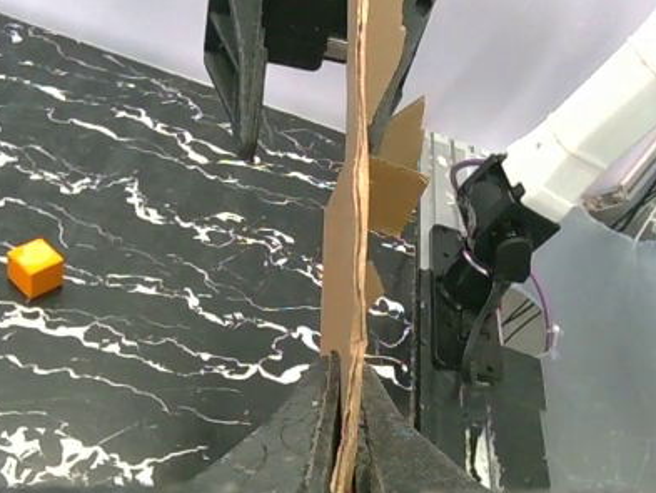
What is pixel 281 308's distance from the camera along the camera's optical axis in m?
0.576

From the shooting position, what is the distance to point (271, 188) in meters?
0.692

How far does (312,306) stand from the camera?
23.23 inches

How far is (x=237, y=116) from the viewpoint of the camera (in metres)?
0.299

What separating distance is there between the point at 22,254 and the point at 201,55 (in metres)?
0.402

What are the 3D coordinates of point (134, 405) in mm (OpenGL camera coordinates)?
(-138, -114, -465)

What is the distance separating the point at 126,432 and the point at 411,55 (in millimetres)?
314

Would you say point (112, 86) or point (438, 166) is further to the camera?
point (438, 166)

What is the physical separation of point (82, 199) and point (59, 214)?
0.029 m

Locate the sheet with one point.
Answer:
(361, 193)

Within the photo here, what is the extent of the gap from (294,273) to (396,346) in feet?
0.382

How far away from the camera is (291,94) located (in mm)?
812

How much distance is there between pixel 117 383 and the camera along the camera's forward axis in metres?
0.474

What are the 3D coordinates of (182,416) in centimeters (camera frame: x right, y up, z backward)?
(-10.5, -12.4, -47.0)

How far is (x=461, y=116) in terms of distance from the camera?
85.5 cm

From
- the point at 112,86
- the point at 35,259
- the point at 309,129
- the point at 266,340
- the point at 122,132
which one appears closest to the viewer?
the point at 35,259

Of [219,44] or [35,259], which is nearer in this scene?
[219,44]

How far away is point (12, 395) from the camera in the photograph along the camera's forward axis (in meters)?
0.442
